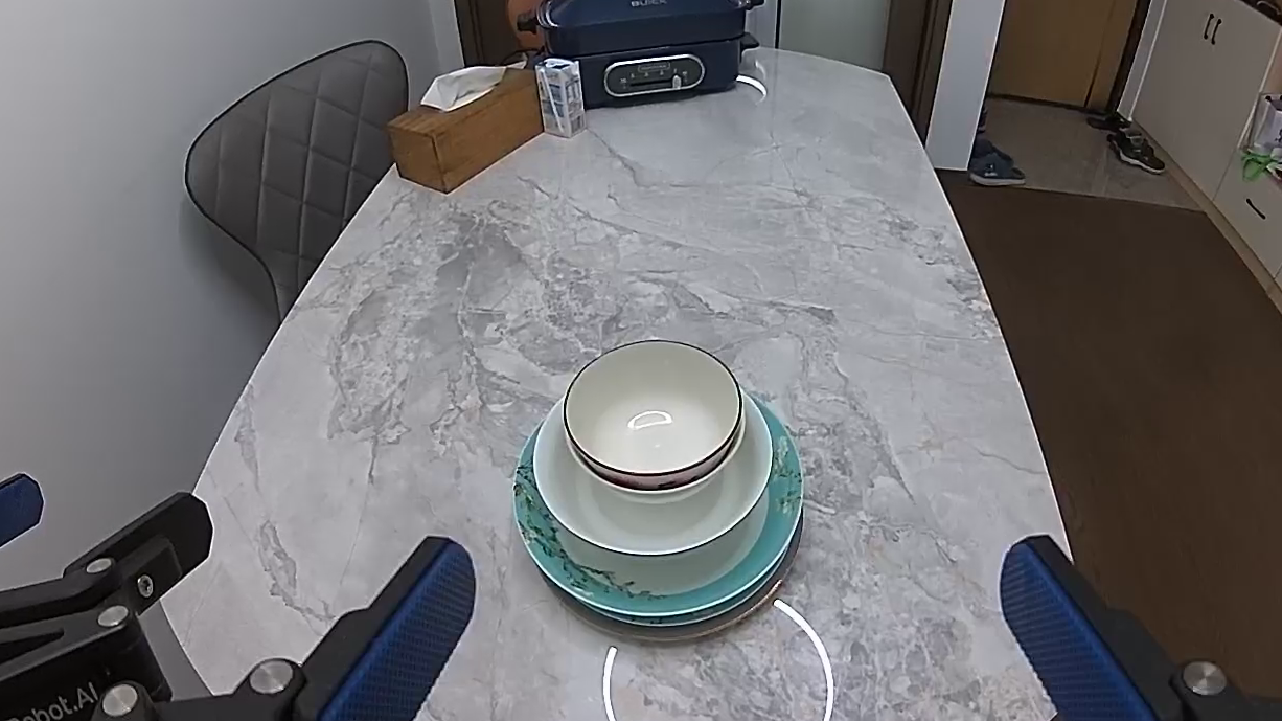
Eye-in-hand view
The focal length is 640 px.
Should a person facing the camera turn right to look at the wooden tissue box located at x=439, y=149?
yes
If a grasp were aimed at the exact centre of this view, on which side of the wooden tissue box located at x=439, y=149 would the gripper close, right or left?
right
